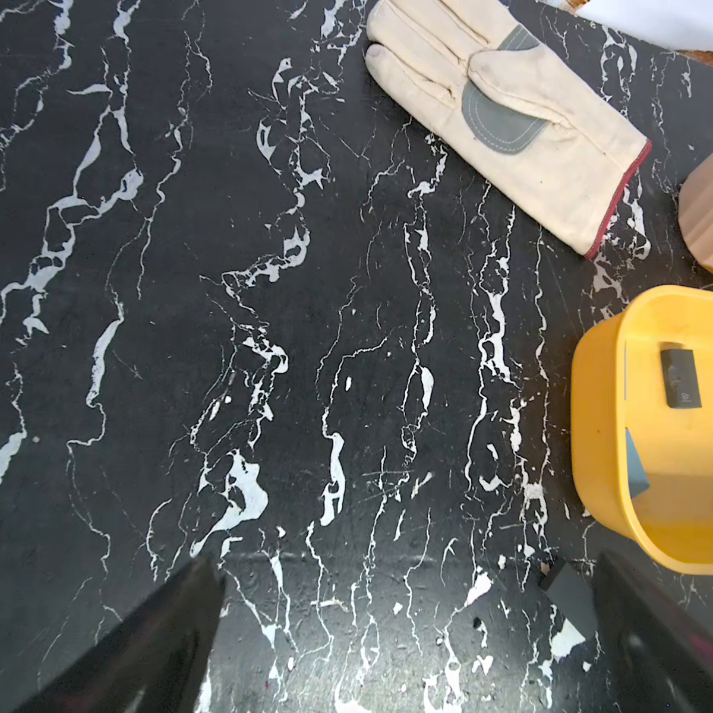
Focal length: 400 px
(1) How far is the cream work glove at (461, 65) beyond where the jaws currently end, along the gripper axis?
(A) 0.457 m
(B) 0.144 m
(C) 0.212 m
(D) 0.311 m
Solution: D
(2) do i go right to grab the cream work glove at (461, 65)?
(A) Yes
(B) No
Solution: A
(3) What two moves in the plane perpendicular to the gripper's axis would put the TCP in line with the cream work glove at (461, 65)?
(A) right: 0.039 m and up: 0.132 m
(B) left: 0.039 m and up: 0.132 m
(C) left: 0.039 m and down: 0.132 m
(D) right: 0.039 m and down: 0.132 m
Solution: A
